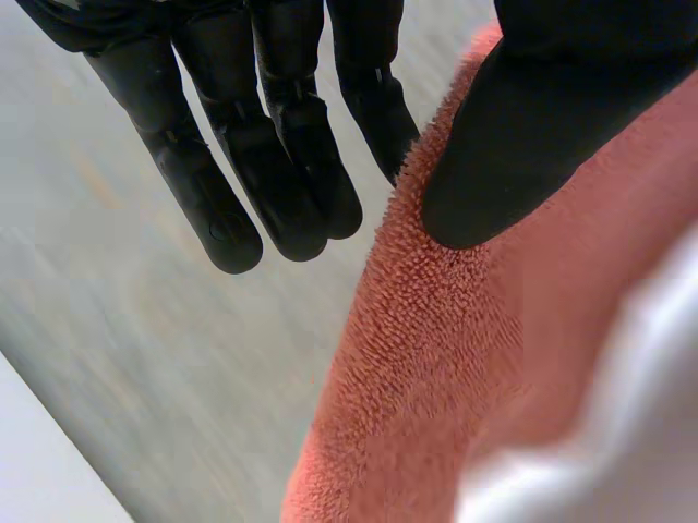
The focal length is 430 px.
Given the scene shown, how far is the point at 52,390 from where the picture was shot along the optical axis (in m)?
0.536

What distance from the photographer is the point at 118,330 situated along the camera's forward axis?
0.549 metres

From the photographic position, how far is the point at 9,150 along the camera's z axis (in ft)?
1.862

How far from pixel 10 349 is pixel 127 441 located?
0.190 metres

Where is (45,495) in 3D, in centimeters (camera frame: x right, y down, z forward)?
(-32.1, 24.3, 44.8)

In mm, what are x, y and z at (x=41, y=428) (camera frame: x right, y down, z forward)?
(-365, 194, 502)

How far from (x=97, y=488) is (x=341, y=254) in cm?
40.9

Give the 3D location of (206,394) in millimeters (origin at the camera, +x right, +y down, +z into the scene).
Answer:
(-183, 166, 545)

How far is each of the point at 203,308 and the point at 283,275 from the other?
11.2 centimetres

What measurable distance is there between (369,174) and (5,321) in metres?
0.509

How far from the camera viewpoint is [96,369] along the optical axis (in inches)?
21.35

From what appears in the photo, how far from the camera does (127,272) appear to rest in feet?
1.830

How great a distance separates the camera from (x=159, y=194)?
1.875 ft

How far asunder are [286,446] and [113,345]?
0.256 m

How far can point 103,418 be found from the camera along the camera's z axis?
536mm

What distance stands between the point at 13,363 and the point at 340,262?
0.435 metres

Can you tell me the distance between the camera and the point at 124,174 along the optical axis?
0.572 meters

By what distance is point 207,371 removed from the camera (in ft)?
1.801
